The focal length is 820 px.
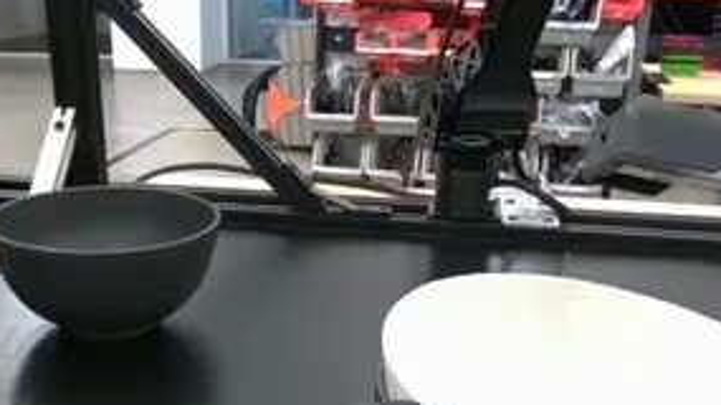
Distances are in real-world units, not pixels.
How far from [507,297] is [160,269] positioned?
0.759 ft

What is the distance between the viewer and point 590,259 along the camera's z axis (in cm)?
68.3

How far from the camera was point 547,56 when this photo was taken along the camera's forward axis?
7.241 feet

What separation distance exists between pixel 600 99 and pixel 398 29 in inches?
22.00

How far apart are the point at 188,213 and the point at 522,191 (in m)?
0.312

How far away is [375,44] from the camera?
2.290 meters

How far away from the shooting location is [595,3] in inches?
84.52

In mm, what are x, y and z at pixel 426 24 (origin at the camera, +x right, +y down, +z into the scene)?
(166, -459, 2215)

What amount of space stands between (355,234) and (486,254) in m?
0.118

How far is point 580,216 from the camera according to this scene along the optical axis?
759mm

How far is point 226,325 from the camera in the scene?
0.537 meters

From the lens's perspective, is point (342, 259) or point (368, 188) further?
point (368, 188)

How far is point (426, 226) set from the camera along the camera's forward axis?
28.37 inches

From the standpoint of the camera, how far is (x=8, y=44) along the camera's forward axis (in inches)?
200.91

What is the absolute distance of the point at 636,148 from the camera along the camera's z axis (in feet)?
0.835

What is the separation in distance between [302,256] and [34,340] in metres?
0.234

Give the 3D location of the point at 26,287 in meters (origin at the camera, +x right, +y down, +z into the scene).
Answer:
(-0.198, 0.050, 0.468)

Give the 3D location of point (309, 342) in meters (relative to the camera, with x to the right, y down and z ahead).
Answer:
(-0.033, 0.090, 0.512)

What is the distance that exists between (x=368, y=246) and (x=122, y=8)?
293 millimetres
